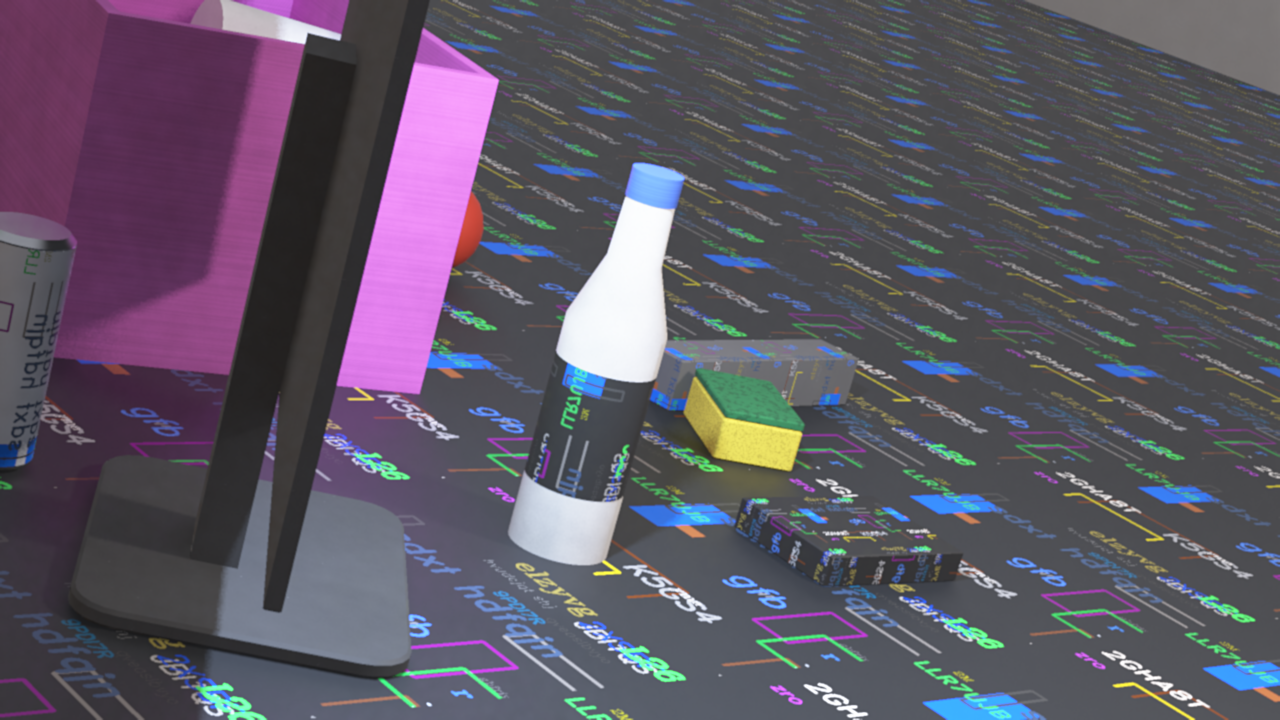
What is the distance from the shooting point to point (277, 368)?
1.24m

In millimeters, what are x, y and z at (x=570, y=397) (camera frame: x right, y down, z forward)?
(-40, 21, 1404)

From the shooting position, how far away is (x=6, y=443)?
1323 mm

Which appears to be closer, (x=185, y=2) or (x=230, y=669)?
(x=230, y=669)

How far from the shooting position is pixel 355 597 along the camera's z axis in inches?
50.12

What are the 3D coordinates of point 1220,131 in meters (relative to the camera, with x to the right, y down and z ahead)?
(0.979, -0.385, 4.157)

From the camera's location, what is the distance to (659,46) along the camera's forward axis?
3410 millimetres

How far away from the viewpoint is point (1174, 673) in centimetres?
152.3

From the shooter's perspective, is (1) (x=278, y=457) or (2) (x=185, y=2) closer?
(1) (x=278, y=457)

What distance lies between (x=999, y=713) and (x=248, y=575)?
1.407 ft

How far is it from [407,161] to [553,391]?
0.25 meters

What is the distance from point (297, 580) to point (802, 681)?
28.4 cm

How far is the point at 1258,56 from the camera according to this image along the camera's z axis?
197.36 inches

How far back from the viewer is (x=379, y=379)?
1.64 m

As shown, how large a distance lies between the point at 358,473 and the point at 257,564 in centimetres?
20.4

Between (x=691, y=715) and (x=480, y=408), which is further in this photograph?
(x=480, y=408)

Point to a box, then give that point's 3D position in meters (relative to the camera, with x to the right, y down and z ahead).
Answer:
[761, 360], at (0.090, 0.000, 1.819)

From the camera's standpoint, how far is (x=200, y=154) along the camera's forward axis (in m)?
1.53

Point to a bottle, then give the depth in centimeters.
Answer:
(600,385), 139.7 centimeters
